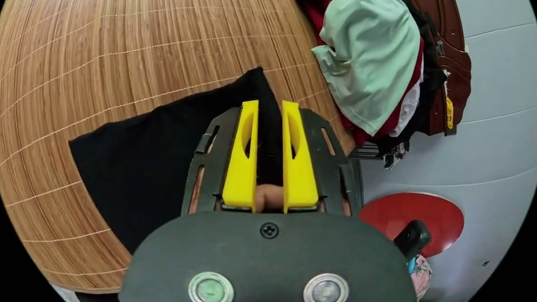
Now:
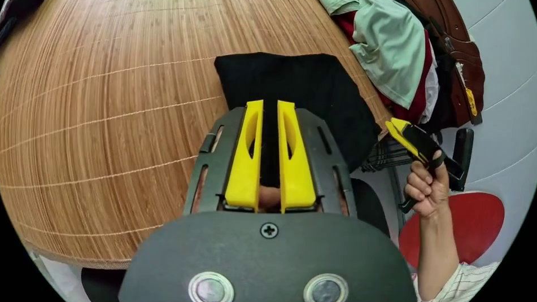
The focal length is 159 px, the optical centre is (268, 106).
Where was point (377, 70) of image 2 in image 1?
[343, 88]
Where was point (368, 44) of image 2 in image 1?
[337, 53]
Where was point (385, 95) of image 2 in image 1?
[348, 118]
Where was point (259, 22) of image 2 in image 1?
[159, 32]
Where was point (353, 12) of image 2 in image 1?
[327, 0]
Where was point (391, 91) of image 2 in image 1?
[356, 115]
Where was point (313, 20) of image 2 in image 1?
[263, 8]
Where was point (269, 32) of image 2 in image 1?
[172, 48]
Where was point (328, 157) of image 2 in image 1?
on the gripper
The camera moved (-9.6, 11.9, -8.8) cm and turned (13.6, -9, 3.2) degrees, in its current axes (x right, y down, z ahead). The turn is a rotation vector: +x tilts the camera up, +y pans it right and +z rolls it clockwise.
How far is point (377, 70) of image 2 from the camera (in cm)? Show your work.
Match in image 1: (343, 88)
Lens distortion: too large to triangulate
Estimated depth ≈ 36.6 cm
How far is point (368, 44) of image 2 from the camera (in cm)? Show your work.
Match in image 1: (337, 53)
Lens distortion: too large to triangulate
Estimated depth ≈ 35.2 cm
